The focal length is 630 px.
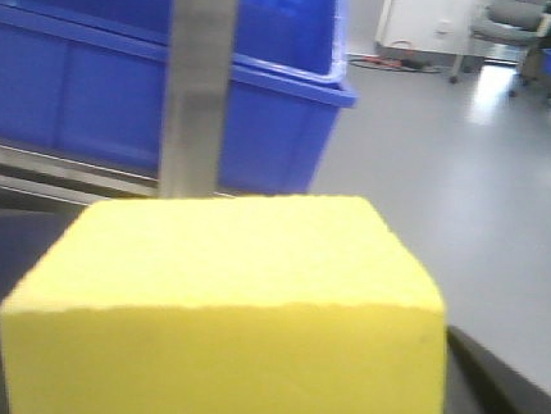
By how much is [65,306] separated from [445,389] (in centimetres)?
5.8

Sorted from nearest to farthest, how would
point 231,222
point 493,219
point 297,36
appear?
1. point 231,222
2. point 297,36
3. point 493,219

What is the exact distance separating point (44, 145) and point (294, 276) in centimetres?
67.1

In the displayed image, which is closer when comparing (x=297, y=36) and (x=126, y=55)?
(x=126, y=55)

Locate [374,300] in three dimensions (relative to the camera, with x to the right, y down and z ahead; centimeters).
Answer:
(1.1, 1.1, 7.5)

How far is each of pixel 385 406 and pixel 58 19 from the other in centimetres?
63.0

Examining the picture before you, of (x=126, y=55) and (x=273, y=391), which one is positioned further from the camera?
(x=126, y=55)

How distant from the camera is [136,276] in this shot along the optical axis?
0.257ft

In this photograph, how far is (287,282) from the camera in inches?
3.05

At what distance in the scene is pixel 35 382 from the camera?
0.07 meters

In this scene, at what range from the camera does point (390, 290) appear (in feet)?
0.25

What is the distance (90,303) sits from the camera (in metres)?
0.07

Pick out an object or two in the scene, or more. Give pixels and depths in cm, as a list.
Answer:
- yellow foam block (230, 350): 7.5 cm

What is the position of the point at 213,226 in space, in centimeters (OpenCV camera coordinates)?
(-0.9, 0.3, 9.4)

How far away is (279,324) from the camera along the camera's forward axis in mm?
74

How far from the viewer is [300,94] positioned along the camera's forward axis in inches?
27.14

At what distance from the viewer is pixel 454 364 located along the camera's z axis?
10.5 centimetres
